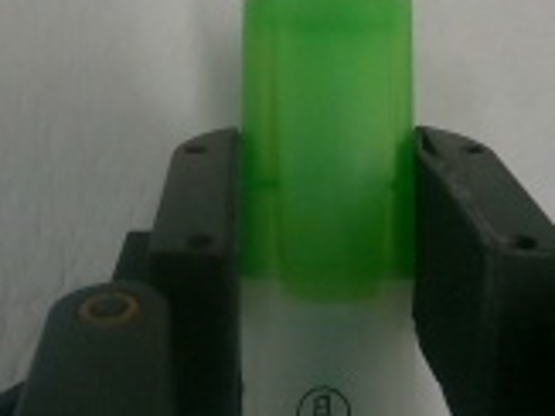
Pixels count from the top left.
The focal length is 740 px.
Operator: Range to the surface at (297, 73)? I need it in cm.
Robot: Around 9.1 cm.
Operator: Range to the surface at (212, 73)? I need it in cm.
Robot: Around 12.4 cm.
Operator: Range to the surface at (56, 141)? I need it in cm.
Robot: Around 12.2 cm.
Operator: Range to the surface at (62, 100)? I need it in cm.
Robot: Around 12.2 cm.
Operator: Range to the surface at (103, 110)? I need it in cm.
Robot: Around 12.2 cm.
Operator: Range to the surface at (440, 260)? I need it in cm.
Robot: Around 8.6 cm.
